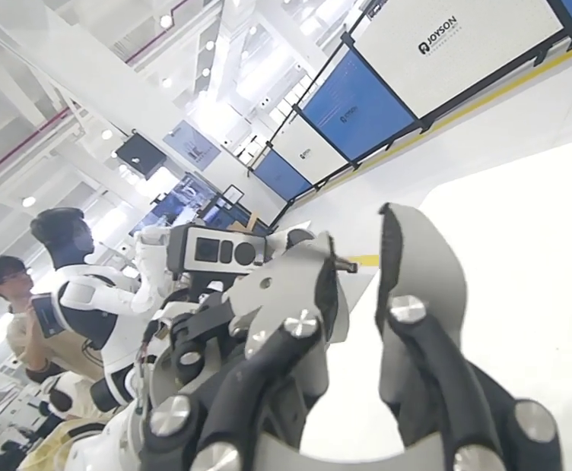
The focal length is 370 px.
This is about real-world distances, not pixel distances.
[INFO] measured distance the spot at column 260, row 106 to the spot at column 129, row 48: 2.7 m
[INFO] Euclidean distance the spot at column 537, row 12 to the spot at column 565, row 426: 2.5 m
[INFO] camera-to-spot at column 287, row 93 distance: 6.3 m
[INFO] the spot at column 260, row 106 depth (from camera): 6.5 m
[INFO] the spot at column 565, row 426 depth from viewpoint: 0.2 m
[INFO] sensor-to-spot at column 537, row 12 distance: 1.8 m
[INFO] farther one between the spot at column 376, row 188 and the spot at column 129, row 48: the spot at column 129, row 48
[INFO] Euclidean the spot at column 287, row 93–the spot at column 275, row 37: 1.1 m
